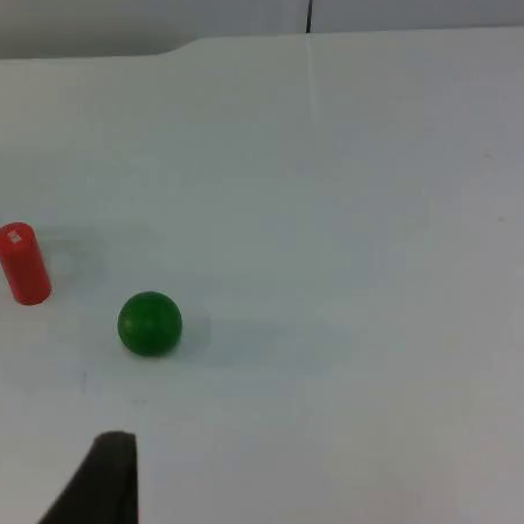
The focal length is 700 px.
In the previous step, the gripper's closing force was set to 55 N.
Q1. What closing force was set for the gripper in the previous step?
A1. The closing force was set to 55 N.

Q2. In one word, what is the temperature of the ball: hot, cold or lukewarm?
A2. Indeterminable

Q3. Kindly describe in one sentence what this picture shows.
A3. The picture shows a largely empty whitish surface with a green ball and a red cylindrical object toward the left, and a dark shape, probably part of the gripper, at the lower left edge.

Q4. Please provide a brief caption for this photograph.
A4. A green ball and a red cylinder rest on a pale surface.

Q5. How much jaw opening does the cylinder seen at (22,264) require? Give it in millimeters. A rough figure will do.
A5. 30 millimetres

